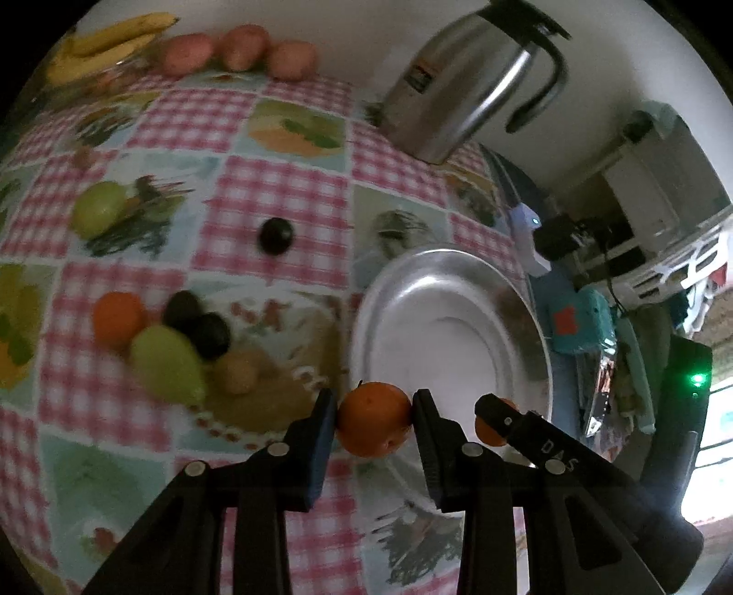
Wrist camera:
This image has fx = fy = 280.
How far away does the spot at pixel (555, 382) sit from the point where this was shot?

It's 32.2 cm away.

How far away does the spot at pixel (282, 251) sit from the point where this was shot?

It's 19.3 cm away.

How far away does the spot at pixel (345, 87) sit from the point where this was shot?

It's 31.5 cm away.

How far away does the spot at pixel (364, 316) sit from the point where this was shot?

It's 18.1 cm away.

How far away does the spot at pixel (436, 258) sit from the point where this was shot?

It's 23.7 cm away.

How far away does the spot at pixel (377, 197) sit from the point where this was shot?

It's 26.2 cm away.

